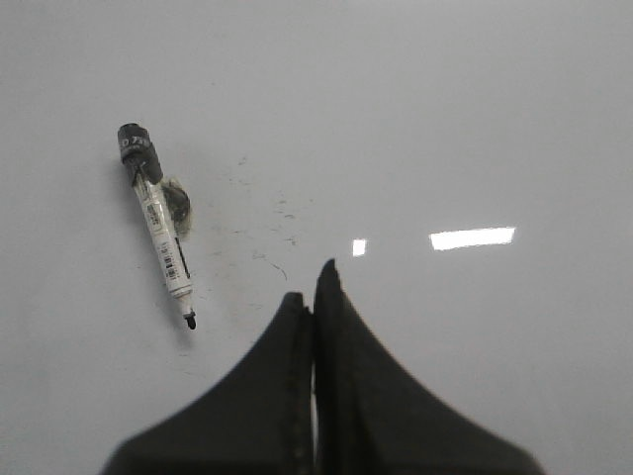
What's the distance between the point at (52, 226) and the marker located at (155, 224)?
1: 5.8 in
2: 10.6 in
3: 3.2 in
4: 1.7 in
3
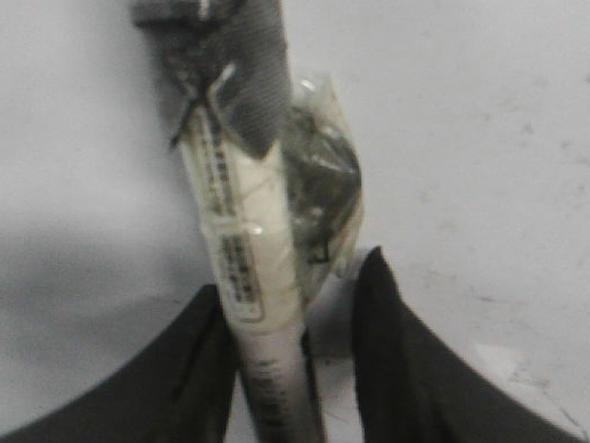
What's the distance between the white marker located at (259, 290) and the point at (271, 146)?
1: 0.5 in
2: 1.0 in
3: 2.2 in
2
